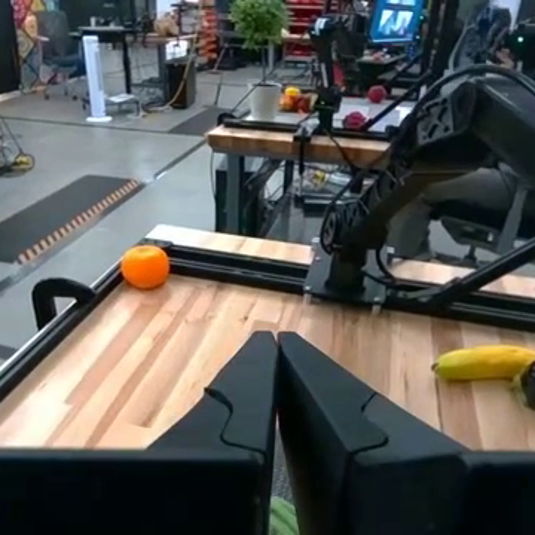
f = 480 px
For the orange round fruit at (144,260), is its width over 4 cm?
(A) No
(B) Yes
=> B
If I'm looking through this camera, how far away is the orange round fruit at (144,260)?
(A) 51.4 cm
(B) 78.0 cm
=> B
